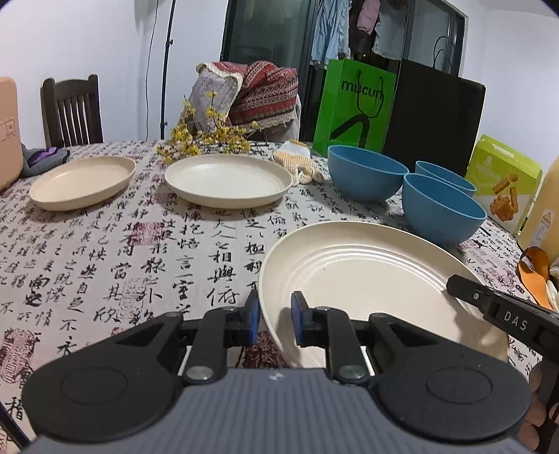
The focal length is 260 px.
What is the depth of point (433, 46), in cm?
178.4
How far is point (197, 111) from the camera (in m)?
0.980
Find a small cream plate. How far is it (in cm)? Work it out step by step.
Pixel: (233, 182)
Edges: (165, 177), (290, 185)
Span in pixels = sqrt((290 - 165)^2 + (185 - 177)^2) = 125 px
Real span: about 19.6 cm
Distance = focal length * real span / span in pixels = 260 * 19.6 / 125 = 40.8 cm
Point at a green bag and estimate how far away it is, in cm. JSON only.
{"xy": [356, 104], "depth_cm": 59.0}
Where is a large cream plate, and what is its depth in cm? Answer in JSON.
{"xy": [362, 268], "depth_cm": 22.8}
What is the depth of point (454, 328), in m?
0.173
